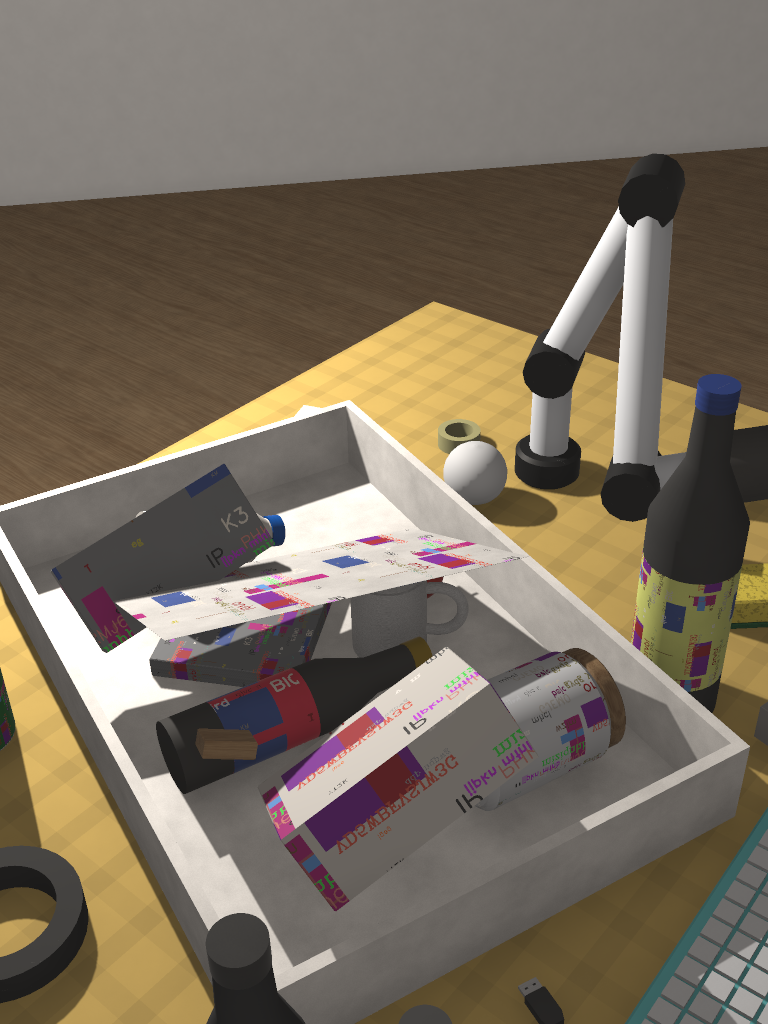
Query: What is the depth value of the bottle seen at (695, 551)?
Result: Approx. 0.89 meters.
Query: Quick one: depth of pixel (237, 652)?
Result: Approx. 1.04 meters.
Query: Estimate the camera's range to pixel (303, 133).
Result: Approx. 4.07 meters.
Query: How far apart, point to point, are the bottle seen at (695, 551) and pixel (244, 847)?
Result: Approx. 0.40 meters.
